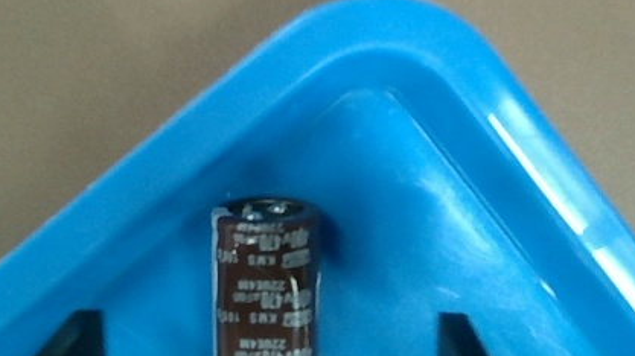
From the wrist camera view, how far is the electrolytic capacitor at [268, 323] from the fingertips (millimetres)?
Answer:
Around 15 millimetres to the electrolytic capacitor at [268, 323].
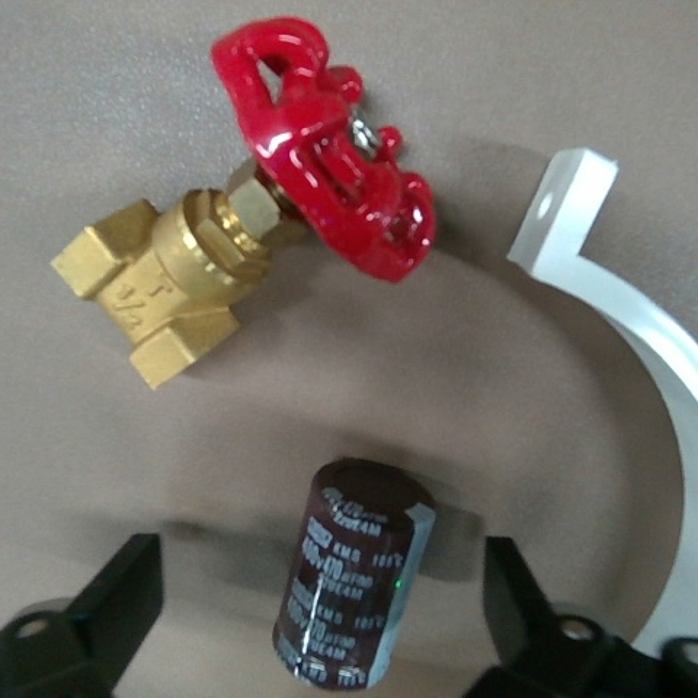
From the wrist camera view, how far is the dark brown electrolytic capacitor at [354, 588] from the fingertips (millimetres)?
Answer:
Around 44 millimetres to the dark brown electrolytic capacitor at [354, 588].
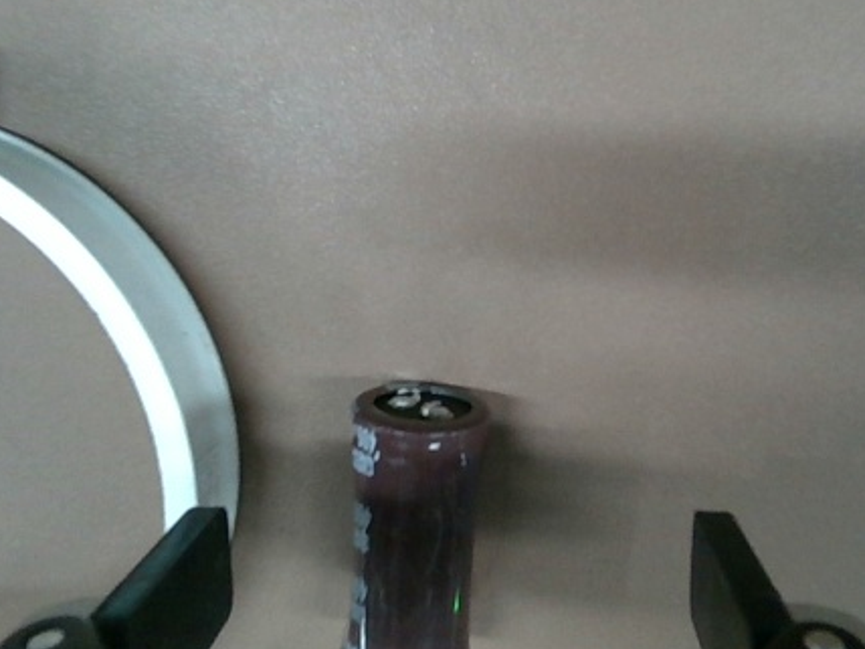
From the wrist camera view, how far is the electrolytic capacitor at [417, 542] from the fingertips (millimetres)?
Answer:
Around 11 millimetres to the electrolytic capacitor at [417, 542].
